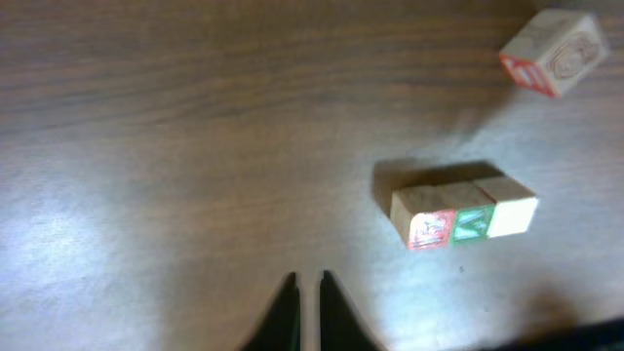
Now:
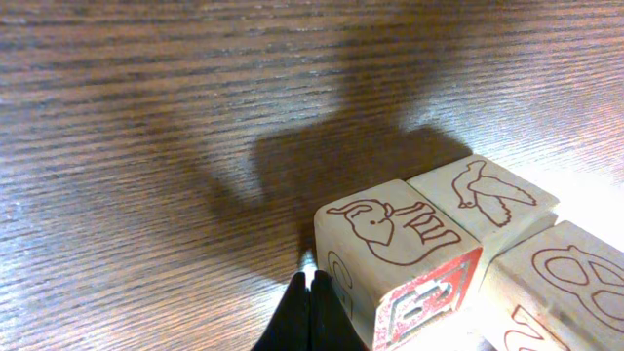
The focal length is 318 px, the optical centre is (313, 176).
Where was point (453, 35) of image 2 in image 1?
[456, 122]
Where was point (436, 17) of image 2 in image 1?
[448, 116]
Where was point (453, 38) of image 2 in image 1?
[457, 122]
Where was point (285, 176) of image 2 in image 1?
[387, 169]
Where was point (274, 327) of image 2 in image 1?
on the gripper
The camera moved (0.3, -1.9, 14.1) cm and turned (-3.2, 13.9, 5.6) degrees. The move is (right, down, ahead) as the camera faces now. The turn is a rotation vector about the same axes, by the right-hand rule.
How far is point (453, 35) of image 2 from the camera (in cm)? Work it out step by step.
In image 1: (456, 122)
Lens distortion: small
With the camera's turn undone = (456, 122) rotated by (3.2, -13.9, -5.6) degrees = (366, 99)
Disparity in x = 366 − 453 = -87 px
Pixels from centre = 366 − 313 = 53 px
Depth = (focal length × move right − pixels from centre × move ahead) ÷ disparity = (318 × 0.3 − 53 × 14.1) ÷ (-87) = (95.4 − 747.3) ÷ (-87) = -651.9 ÷ (-87) = 7.5 cm
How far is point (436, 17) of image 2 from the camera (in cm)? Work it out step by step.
In image 1: (448, 116)
Lens distortion: small
With the camera's turn undone = (448, 116) rotated by (3.2, -13.9, -5.6) degrees = (358, 93)
Disparity in x = 358 − 436 = -78 px
Pixels from centre = 358 − 313 = 45 px
Depth = (focal length × move right − pixels from centre × move ahead) ÷ disparity = (318 × 0.3 − 45 × 14.1) ÷ (-78) = (95.4 − 634.5) ÷ (-78) = -539.1 ÷ (-78) = 6.9 cm
